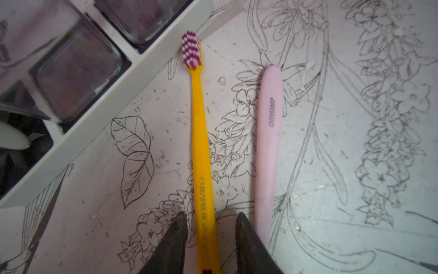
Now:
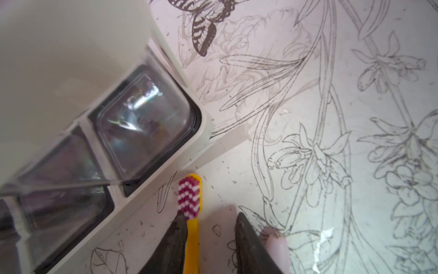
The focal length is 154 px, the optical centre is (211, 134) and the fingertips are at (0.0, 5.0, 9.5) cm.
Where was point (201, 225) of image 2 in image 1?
[208, 80]
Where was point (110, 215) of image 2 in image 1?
[127, 70]
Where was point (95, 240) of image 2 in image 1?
[114, 97]
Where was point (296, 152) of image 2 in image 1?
[284, 13]
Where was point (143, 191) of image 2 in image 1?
[153, 50]
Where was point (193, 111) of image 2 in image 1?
out of view
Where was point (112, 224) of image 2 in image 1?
[129, 87]
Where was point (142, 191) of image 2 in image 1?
[152, 50]
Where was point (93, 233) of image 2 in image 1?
[114, 88]
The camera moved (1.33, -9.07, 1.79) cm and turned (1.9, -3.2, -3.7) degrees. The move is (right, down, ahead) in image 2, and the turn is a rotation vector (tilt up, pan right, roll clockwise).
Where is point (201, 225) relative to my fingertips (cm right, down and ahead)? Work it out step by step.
In image 1: (208, 80)
Lens distortion: small
Without the rotation = (208, 80) rotated by (-1.9, 3.2, 3.7) degrees = (220, 86)
Disparity in y = 86 - 225 = -139 px
Pixels from centre = 86 - 134 = -48 px
Depth = (focal length * move down - pixels from centre * move ahead) / disparity = (154 * (-9.07) - (-48) * 1.79) / (-139) = (-1396.78 - (-85.92)) / (-139) = -1310.86 / (-139) = 9.4 cm
Right of the camera: about -0.6 cm
Down from the camera: about 5.2 cm
From the fingertips = (right, down, depth) - fingertips = (-0.6, 5.2, 9.4) - (0.0, 5.0, 9.5) = (-0.6, 0.2, -0.1) cm
Would the fingertips close on that exact spot? yes
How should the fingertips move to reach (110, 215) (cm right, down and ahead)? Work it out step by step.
In image 1: (127, 70)
Lens distortion: small
Without the rotation = (127, 70) rotated by (-1.9, 3.2, 3.7) degrees = (143, 73)
Disparity in y = 73 - 215 = -142 px
Pixels from centre = 73 - 134 = -61 px
Depth = (focal length * move down - pixels from centre * move ahead) / disparity = (154 * (-9.07) - (-61) * 1.79) / (-142) = (-1396.78 - (-109.19)) / (-142) = -1287.59 / (-142) = 9.1 cm
Right of the camera: about -5.9 cm
Down from the camera: about 4.5 cm
From the fingertips = (right, down, depth) - fingertips = (-5.9, 4.5, 9.1) - (0.0, 5.0, 9.5) = (-5.9, -0.5, -0.4) cm
Would the fingertips close on that exact spot? no
